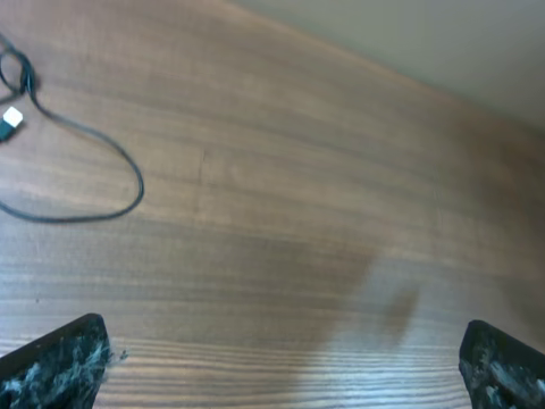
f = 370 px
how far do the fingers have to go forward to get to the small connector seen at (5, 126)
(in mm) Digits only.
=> 271
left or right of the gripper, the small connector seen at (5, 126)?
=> left
